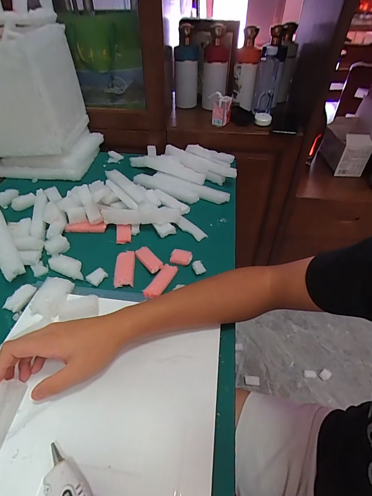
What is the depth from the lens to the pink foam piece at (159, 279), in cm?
48.0
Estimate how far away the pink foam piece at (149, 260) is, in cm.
51.5
